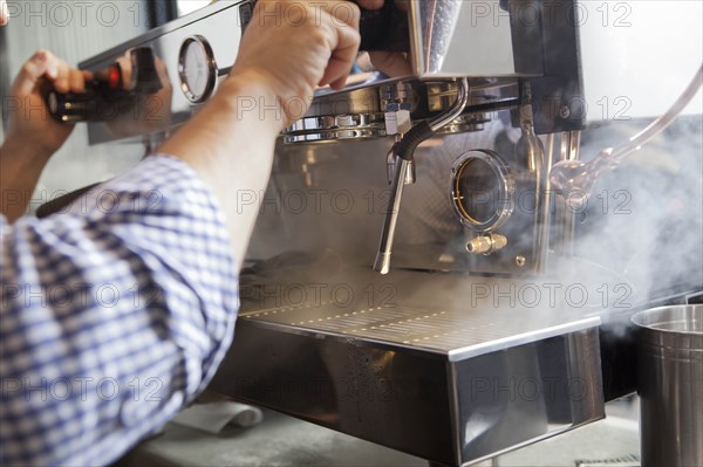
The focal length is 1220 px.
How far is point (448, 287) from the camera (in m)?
1.294
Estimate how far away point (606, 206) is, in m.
1.280
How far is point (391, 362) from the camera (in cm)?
107.1
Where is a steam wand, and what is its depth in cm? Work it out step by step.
Pixel: (402, 170)
Edges: (374, 268), (463, 79)
Apparent span = sqrt((463 - 374)^2 + (268 - 79)^2) = 209 px
True span ≈ 19.8 cm
Distance = focal length * true span / apparent span = 1220 * 19.8 / 209 = 115.6 cm
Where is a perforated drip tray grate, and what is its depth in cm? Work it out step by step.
Pixel: (427, 324)
Edges: (240, 317), (595, 324)
Apparent span = sqrt((595 - 240)^2 + (324 - 317)^2) = 355 px
True span ≈ 33.3 cm
Distance = focal length * true span / apparent span = 1220 * 33.3 / 355 = 114.4 cm
